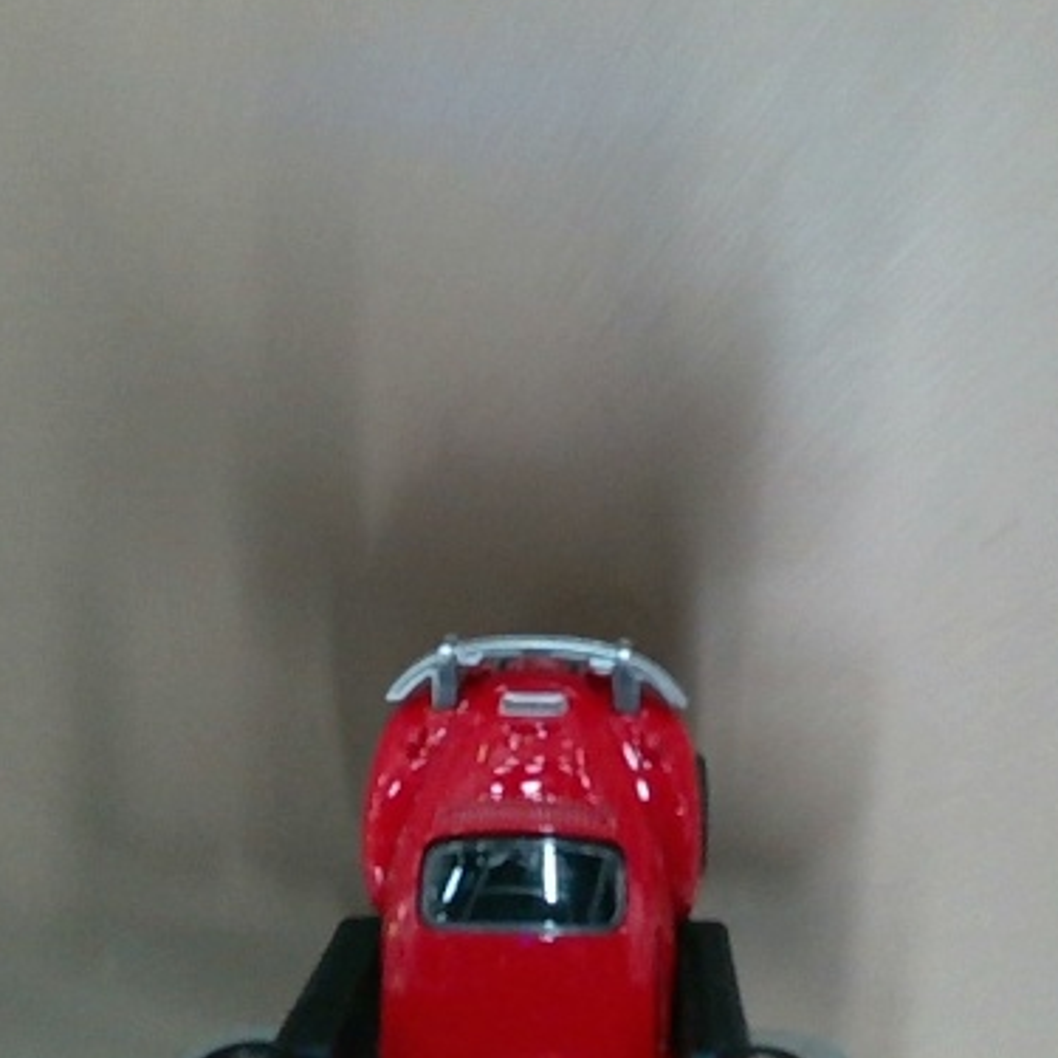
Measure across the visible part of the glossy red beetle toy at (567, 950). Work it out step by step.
Physical size: about 3.8 cm
Endpoints: (382, 950), (678, 950)
Size in the image = 678 - 382 = 296 px
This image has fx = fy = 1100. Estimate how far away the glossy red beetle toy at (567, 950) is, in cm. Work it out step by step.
Distance from the camera = focal length * physical size / size in the image = 1100 * 3.8 / 296 = 14.1 cm
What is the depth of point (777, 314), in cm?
16.5
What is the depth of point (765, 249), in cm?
16.3
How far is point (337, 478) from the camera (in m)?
0.168
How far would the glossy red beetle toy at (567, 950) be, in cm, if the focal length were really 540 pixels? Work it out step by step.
Distance from the camera = focal length * physical size / size in the image = 540 * 3.8 / 296 = 6.9 cm
